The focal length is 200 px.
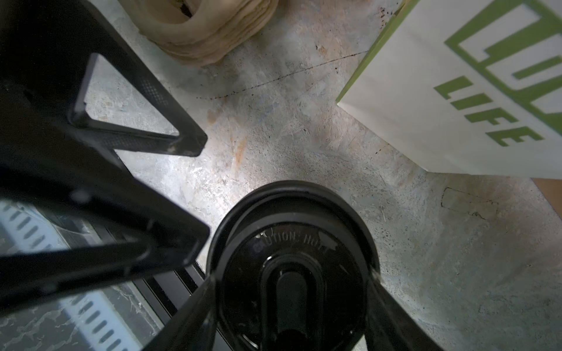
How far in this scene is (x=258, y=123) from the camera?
0.635 ft

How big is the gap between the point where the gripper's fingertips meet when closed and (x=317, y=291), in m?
0.02

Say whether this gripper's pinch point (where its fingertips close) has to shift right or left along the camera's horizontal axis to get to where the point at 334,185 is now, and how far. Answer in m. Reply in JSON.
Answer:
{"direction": "right", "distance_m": 0.046}

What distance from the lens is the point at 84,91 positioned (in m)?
0.10

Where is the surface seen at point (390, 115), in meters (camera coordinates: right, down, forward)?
(0.072, -0.039, 0.141)

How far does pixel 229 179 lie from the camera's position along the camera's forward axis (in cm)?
19.4

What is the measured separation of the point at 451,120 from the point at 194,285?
239mm

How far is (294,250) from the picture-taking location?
3.29 inches

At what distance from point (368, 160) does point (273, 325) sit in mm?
154

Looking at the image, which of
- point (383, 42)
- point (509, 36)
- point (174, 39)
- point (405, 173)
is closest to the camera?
point (509, 36)

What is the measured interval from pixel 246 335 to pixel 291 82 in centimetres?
18.4

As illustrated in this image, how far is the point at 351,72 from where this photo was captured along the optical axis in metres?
0.19

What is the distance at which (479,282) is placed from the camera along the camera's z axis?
0.19 metres

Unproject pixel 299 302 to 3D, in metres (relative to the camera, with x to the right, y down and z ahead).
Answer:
(0.004, 0.052, 0.085)

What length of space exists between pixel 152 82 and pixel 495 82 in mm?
152

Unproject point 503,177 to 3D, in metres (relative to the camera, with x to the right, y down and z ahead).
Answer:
(0.208, 0.004, 0.191)

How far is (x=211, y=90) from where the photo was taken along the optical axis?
0.19 meters

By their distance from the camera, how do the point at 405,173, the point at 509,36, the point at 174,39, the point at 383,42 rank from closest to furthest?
1. the point at 509,36
2. the point at 383,42
3. the point at 174,39
4. the point at 405,173

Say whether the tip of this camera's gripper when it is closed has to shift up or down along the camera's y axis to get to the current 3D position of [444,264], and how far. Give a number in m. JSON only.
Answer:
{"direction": "down", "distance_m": 0.033}

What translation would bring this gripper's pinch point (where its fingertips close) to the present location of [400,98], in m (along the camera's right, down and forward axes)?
(0.068, -0.092, 0.025)

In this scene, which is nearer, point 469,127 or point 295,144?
point 469,127

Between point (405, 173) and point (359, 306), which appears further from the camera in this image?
point (405, 173)

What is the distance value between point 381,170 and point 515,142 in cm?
10.1

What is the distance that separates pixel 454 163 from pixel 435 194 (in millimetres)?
63

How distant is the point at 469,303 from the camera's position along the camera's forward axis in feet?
0.63

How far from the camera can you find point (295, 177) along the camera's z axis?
194mm
